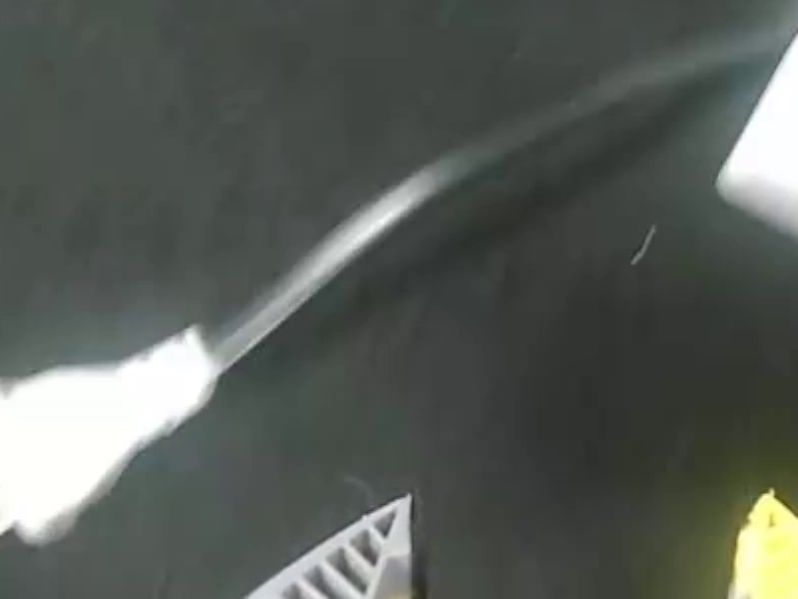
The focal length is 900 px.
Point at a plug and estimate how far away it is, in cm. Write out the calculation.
Pixel: (50, 436)
Opposite edges: (12, 380), (109, 486)
Size in the image = √((109 - 12)² + (486 - 380)²) = 144 px
Actual size ≈ 2.7 cm
Depth = focal length × actual size / size in the image = 900 × 2.7 / 144 = 16.9 cm
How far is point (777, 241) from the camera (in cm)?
16.8
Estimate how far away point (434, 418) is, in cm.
16.8
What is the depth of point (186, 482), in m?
0.168
